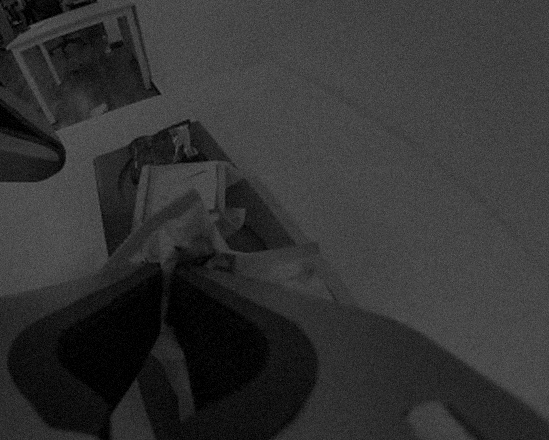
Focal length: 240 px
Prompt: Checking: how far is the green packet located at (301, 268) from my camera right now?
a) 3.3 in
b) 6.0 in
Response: b

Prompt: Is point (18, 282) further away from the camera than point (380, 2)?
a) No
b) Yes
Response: a

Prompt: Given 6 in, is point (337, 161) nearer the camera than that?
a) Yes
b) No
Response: b

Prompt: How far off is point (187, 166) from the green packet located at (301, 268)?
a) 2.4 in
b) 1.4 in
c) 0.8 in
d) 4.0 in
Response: d

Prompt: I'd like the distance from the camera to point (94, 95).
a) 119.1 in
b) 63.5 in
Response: b

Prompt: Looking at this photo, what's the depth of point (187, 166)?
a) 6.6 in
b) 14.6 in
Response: a

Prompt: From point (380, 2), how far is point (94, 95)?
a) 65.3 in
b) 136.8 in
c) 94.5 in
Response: c

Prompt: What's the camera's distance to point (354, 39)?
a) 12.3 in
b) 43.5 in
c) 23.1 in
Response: a

